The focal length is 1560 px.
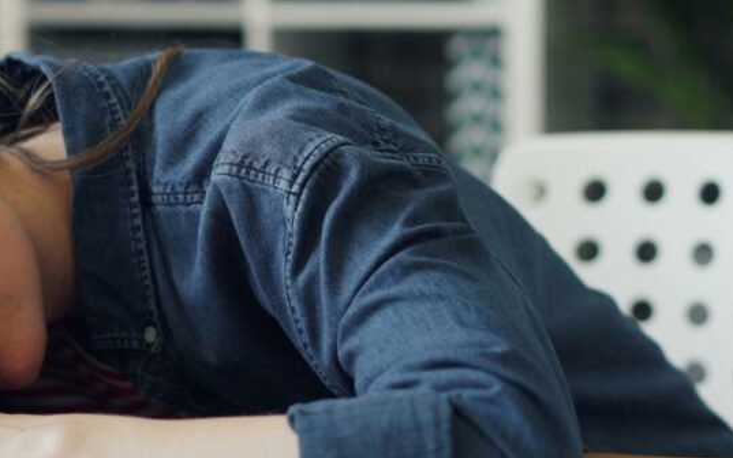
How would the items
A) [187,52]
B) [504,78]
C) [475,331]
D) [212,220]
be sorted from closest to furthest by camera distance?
[475,331]
[212,220]
[187,52]
[504,78]

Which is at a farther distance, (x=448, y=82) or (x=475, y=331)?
(x=448, y=82)

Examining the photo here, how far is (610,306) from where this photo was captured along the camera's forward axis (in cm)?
131

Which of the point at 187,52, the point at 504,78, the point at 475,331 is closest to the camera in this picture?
the point at 475,331

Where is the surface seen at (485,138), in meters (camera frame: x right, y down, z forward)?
(0.21, -0.16, 2.73)

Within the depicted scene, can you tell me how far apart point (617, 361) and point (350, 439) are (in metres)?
0.49

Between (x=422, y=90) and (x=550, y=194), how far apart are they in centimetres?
148

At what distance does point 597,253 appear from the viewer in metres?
1.59

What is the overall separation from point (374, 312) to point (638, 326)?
47 cm

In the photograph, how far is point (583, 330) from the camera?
126 cm

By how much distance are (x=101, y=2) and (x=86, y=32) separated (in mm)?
104

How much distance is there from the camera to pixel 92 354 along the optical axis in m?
1.19

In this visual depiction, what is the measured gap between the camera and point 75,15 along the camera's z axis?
2821 millimetres

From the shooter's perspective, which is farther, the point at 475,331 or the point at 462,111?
the point at 462,111

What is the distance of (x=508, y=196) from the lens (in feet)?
5.26

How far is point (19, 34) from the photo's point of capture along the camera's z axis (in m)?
2.84

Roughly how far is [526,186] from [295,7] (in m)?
1.17

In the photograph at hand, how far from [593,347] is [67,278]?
42 cm

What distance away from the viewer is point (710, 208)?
1.53 m

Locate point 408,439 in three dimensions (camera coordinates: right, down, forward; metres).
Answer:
(0.02, 0.11, 0.84)

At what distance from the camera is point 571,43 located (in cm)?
260

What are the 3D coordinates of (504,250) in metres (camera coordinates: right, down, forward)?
(0.11, 0.02, 1.19)

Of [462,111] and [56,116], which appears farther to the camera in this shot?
[462,111]
